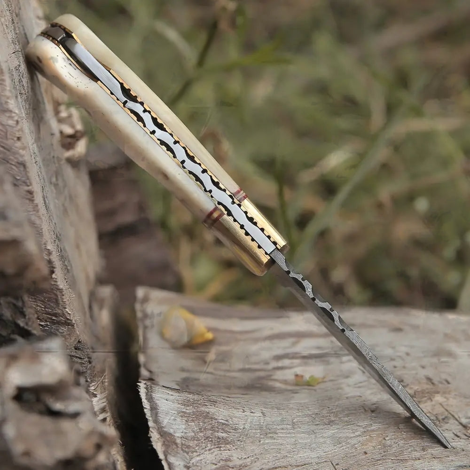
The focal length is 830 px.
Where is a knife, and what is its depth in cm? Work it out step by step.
Pixel: (187, 176)
Endpoints: (46, 27), (447, 445)
Size in pixels = √((447 − 46)² + (445 − 27)²) = 579 px
Actual size ≈ 17.9 cm
Depth = focal length × actual size / size in pixels = 830 × 17.9 / 579 = 25.7 cm
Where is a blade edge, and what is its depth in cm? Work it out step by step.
Pixel: (351, 341)
Endpoints: (270, 254), (449, 447)
Size in pixels = √((449 − 270)² + (447 − 254)²) = 263 px
Actual size ≈ 8.5 cm
Depth = focal length × actual size / size in pixels = 830 × 8.5 / 263 = 26.8 cm
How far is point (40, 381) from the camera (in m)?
0.207
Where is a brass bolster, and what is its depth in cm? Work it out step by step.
Pixel: (246, 242)
Endpoints: (218, 217), (272, 260)
Size in pixels = √((272 − 218)² + (260 − 217)²) = 69 px
Actual size ≈ 2.1 cm
Depth = focal length × actual size / size in pixels = 830 × 2.1 / 69 = 25.3 cm
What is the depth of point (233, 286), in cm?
43.6
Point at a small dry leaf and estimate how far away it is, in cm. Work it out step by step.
Pixel: (183, 328)
Endpoints: (161, 318), (211, 340)
Size in pixels = √((211 − 161)² + (340 − 318)²) = 55 px
Actual size ≈ 2.0 cm
Depth = focal length × actual size / size in pixels = 830 × 2.0 / 55 = 30.2 cm
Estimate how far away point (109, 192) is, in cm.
38.2
